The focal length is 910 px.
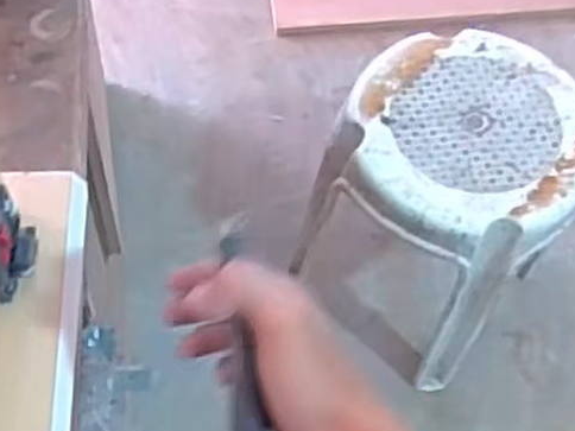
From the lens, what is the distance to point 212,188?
5.395 ft

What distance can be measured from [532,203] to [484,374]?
424 mm

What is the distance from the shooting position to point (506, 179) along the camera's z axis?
3.922ft

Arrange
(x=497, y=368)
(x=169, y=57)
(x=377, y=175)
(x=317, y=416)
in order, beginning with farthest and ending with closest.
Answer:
(x=169, y=57) > (x=497, y=368) > (x=377, y=175) > (x=317, y=416)

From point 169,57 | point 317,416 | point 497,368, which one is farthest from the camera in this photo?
point 169,57

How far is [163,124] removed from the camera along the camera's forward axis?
1740mm

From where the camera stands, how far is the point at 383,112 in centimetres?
123.1

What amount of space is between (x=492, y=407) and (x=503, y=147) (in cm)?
46.9

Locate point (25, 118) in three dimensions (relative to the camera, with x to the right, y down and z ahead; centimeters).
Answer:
(-20.8, -7.8, 70.2)

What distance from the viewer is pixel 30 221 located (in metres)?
0.627

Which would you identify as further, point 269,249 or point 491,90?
point 269,249

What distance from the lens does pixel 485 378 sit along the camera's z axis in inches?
59.12

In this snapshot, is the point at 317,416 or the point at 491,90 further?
the point at 491,90

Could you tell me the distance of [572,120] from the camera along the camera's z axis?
1.252 meters

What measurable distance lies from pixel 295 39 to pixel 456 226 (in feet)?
2.865

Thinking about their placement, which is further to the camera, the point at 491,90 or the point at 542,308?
the point at 542,308

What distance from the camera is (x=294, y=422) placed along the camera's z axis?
44.1 centimetres

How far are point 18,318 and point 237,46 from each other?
1249 millimetres

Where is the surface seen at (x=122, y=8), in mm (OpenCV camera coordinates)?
(-342, -430, 1867)

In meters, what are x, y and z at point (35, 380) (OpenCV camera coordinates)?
(-0.166, 0.109, 0.576)

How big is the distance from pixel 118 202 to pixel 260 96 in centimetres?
34.6

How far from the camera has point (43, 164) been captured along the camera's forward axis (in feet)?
2.245

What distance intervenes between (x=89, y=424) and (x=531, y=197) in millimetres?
610
